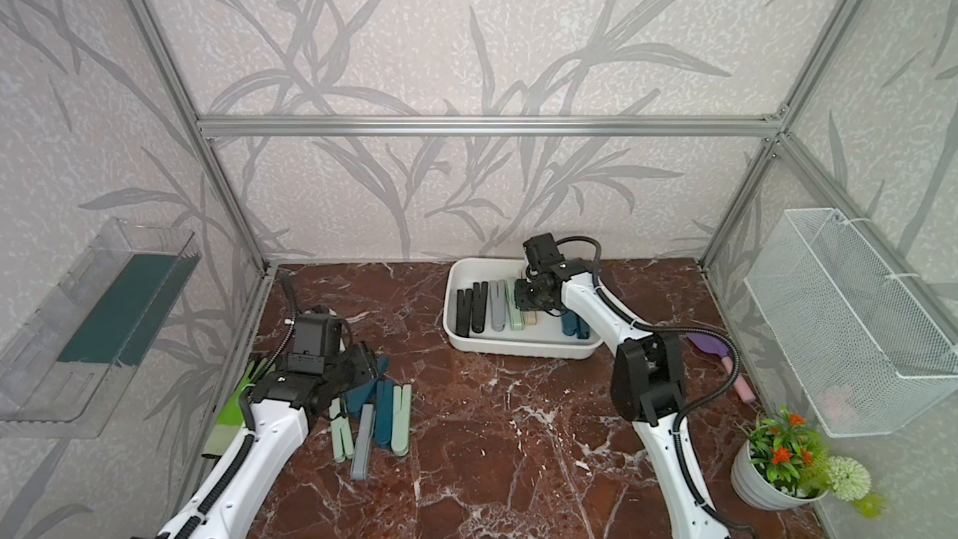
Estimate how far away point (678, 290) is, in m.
1.179
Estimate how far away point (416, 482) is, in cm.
87.4
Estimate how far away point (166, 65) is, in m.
0.847
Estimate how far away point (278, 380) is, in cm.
58.8
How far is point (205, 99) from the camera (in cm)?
92.6
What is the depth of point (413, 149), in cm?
102.6
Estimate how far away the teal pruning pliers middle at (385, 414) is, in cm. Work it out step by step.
Edge pixels: (385, 380), (385, 449)
Actual size ≈ 14.2 cm
Size in the image = 449 - 380 = 69 px
Focal length ≈ 470 px
Depth = focal length × actual size / size in the image = 470 × 14.2 / 69 = 96.7 cm
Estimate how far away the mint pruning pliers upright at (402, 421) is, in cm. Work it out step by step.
Edge pixels: (402, 387), (402, 455)
Actual size ≈ 13.8 cm
Size in the image = 455 - 387 = 68 px
Depth = focal length × actual size / size in the image = 470 × 13.8 / 68 = 95.4 cm
